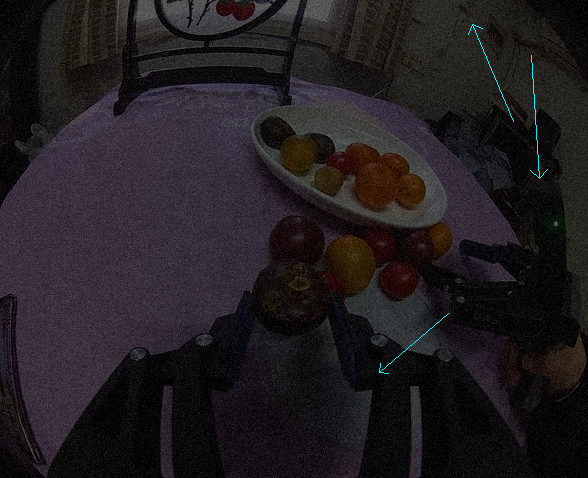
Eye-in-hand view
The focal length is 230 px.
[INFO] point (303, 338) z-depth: 0.14 meters
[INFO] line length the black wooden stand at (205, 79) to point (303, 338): 0.49 meters
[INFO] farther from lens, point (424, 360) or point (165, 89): Point (165, 89)
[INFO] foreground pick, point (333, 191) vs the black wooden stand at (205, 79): Point (333, 191)
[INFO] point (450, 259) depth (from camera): 0.21 meters
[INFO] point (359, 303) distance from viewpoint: 0.16 meters
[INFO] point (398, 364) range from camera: 0.06 meters
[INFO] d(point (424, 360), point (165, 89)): 0.58 meters
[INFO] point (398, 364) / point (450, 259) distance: 0.21 meters
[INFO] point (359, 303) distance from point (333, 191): 0.11 meters
